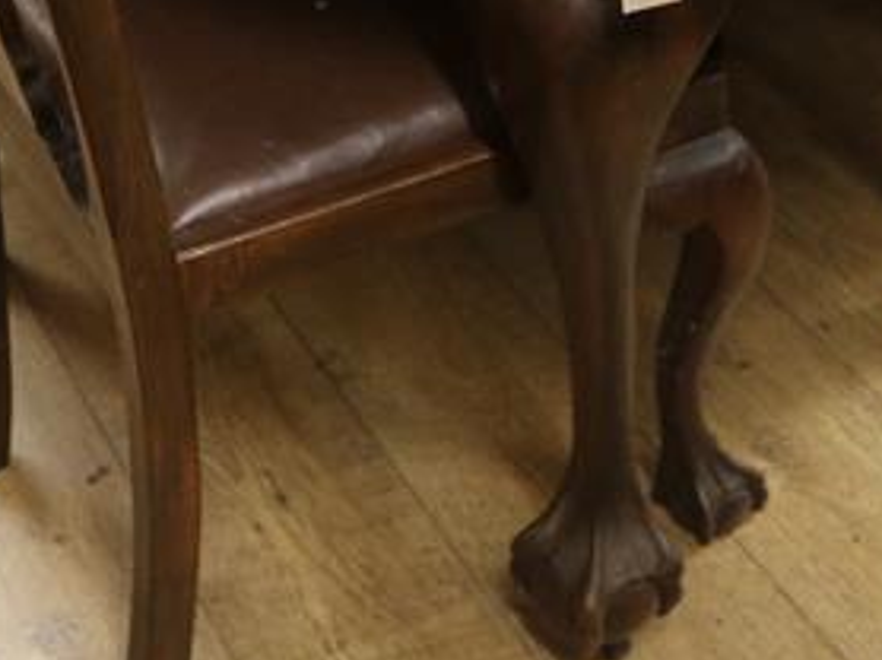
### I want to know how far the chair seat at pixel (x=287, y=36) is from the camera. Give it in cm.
around 203 cm

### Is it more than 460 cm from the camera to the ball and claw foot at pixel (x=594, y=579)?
no

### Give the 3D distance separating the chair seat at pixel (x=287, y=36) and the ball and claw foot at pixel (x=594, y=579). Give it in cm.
around 46 cm

